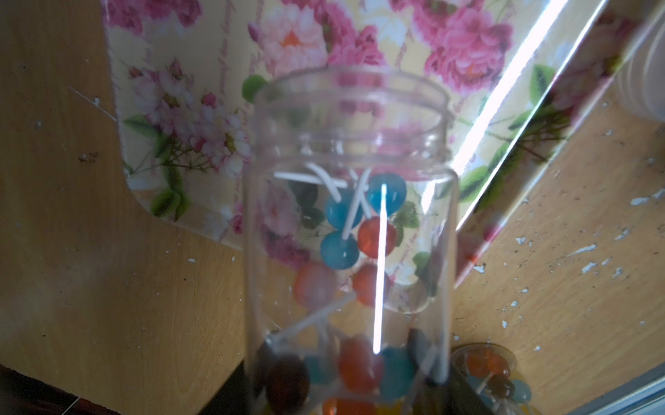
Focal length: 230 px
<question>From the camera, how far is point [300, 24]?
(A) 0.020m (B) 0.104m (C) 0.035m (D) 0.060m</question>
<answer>(B)</answer>
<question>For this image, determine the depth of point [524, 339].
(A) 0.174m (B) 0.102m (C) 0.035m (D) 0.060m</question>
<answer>(A)</answer>
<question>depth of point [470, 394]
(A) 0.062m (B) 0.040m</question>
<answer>(A)</answer>
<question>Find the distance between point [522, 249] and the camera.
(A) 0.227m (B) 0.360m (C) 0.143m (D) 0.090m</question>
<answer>(C)</answer>
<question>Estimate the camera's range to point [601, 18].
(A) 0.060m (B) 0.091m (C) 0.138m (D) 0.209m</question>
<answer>(B)</answer>
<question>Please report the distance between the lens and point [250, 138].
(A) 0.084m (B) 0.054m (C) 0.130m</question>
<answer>(C)</answer>
